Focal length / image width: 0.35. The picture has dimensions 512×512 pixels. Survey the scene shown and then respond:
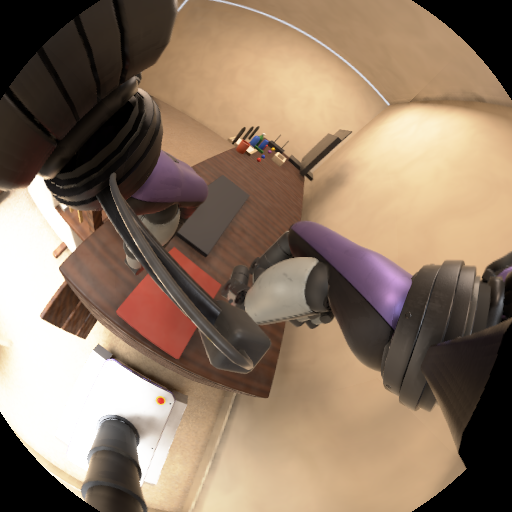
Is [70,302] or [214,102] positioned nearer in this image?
[70,302]

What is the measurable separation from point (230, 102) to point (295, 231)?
3699mm

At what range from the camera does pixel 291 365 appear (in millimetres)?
796

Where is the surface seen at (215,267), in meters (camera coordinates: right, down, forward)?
(-0.116, 0.033, 0.508)

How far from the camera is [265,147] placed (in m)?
1.363

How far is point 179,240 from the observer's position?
47.6 cm

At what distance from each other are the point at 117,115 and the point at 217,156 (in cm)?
87.7

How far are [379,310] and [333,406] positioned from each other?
703mm

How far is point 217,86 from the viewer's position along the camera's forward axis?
2284 millimetres

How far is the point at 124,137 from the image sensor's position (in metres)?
0.061

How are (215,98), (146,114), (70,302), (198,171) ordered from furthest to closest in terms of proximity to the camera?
(215,98) > (198,171) > (70,302) > (146,114)

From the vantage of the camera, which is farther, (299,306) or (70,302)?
(70,302)

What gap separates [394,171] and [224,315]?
152.1 cm

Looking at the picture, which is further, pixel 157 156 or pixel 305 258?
pixel 305 258

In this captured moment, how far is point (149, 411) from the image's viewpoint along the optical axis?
0.486 metres

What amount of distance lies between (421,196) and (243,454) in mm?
1652

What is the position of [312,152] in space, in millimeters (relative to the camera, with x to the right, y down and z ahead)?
(620, -1136, 1692)

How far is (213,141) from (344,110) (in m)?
2.392

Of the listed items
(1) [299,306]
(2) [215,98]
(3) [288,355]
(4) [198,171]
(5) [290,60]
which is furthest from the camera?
(2) [215,98]

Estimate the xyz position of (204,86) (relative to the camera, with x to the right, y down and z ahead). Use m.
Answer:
(-1.000, -3.290, 2.300)

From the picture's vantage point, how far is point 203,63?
1.929m

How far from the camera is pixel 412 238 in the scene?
0.616 m

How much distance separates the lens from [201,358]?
0.352 meters
